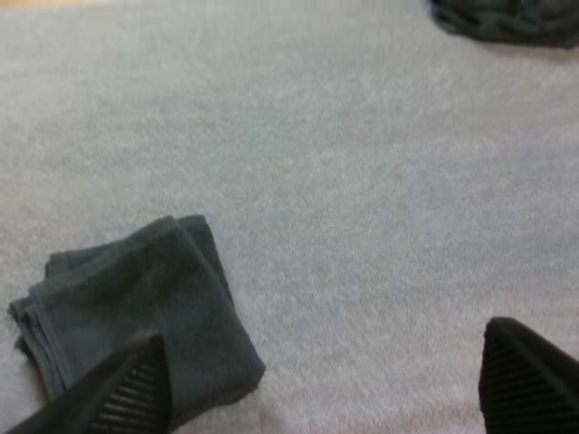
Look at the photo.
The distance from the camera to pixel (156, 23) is 633 mm.
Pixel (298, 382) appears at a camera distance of 444 mm.
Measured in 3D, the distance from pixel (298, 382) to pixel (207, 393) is 79 mm.
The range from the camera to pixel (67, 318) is 417 mm.
